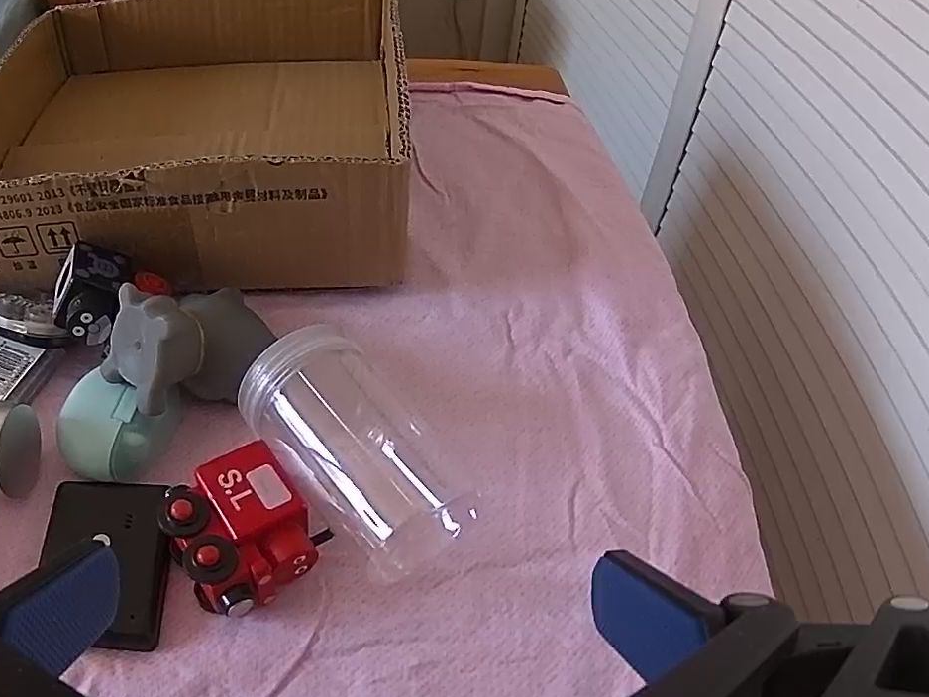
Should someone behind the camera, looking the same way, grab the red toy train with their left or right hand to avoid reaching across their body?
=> left
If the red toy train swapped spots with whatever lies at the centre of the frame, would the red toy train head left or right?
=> right
